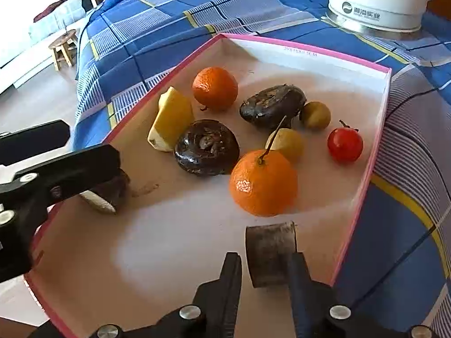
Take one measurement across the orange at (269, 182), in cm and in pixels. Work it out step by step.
Physical size ≈ 4.0 cm
Opposite edges: (229, 182), (297, 182)
Apparent size = 297 - 229 = 68 px
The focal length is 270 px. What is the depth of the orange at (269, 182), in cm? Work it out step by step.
Distance = focal length * physical size / apparent size = 270 * 4.0 / 68 = 15.9 cm
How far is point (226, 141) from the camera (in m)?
0.184
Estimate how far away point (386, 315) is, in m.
0.129
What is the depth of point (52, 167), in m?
0.086
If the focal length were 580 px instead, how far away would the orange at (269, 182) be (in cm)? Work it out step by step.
Distance = focal length * physical size / apparent size = 580 * 4.0 / 68 = 34.1 cm
